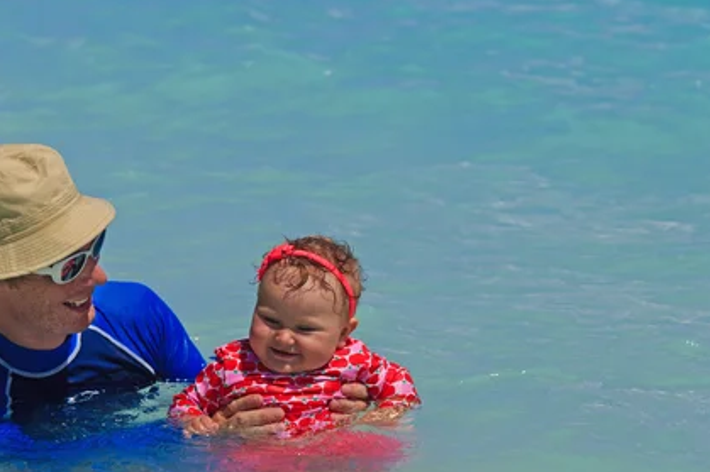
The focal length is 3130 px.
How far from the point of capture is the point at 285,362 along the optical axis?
404 inches

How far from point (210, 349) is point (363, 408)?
259cm

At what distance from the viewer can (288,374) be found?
410 inches

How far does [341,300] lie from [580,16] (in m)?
13.7

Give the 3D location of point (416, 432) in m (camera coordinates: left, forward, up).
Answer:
(-0.21, 10.91, -0.69)

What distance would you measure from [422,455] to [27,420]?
133 centimetres

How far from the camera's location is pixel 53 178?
31.4 feet

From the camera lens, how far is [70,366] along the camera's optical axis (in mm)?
10478

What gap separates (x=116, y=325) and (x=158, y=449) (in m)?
0.47

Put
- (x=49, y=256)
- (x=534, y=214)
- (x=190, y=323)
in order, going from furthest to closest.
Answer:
(x=534, y=214), (x=190, y=323), (x=49, y=256)

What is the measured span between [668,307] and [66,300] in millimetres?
4459

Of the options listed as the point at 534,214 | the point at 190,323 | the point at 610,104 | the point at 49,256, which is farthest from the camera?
the point at 610,104

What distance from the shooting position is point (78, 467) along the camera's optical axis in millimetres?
10218

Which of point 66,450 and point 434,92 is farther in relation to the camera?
point 434,92

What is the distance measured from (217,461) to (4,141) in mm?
9288

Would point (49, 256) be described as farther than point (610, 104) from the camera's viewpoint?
No

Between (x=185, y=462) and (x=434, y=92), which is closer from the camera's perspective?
(x=185, y=462)

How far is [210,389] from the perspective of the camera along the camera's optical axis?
1050 cm

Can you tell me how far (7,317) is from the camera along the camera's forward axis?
9908mm

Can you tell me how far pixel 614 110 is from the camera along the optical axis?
63.9ft

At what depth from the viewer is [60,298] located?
972 cm

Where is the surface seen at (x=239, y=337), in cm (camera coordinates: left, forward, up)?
(49, 1335, -43)

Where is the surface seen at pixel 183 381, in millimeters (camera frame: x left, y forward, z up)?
(602, 11002, -513)
